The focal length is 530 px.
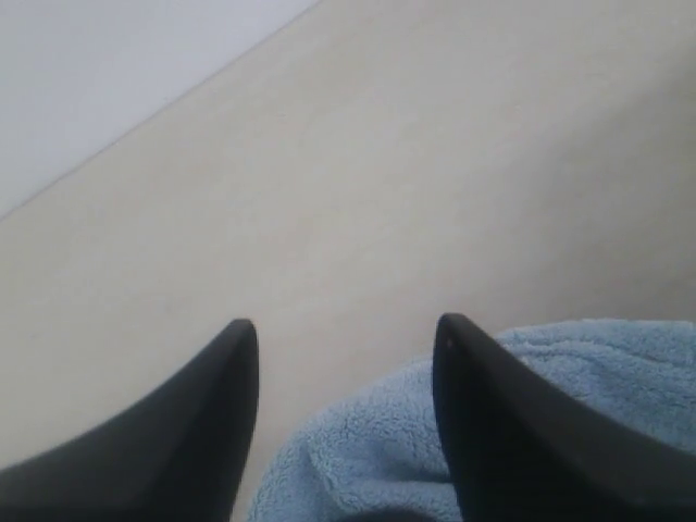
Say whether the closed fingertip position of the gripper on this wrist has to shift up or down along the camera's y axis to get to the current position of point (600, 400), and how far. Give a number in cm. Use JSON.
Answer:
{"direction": "down", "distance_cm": 2.6}

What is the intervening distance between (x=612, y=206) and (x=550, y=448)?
20.4 centimetres

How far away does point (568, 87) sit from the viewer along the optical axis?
280mm

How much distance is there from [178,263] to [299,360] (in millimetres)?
134

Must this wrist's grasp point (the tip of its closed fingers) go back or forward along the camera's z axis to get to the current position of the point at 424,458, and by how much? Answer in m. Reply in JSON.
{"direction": "forward", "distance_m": 0.070}

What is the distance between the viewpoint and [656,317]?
0.703ft

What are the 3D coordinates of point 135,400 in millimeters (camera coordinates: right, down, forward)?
(-131, 102, 334)

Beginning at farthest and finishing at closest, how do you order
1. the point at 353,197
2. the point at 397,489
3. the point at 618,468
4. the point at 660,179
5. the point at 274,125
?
the point at 274,125 > the point at 353,197 > the point at 660,179 > the point at 397,489 > the point at 618,468

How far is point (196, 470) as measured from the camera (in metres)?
0.074

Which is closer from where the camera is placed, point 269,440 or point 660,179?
point 660,179

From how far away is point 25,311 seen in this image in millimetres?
435

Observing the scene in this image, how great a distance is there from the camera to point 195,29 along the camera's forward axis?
1.370 feet

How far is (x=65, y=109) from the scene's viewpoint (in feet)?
1.449

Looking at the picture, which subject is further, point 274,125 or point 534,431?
point 274,125

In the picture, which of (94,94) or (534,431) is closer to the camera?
(534,431)

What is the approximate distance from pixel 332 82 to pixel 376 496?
0.272 m

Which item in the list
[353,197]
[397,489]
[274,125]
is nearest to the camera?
[397,489]

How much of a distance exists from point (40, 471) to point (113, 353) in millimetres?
332

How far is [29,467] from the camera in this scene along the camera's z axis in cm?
6.0

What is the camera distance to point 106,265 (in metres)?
0.411

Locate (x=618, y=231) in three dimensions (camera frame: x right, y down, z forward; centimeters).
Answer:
(11.9, -0.2, 23.6)

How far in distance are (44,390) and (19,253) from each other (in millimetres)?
156

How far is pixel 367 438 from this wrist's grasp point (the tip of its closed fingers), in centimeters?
8.9

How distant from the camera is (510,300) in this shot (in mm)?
245

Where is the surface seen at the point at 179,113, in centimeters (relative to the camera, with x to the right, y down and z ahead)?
(-14.0, -10.4, 45.2)

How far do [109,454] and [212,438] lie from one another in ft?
0.072

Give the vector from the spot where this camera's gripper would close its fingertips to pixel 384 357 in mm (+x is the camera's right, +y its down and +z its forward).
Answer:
(17, 27, 142)
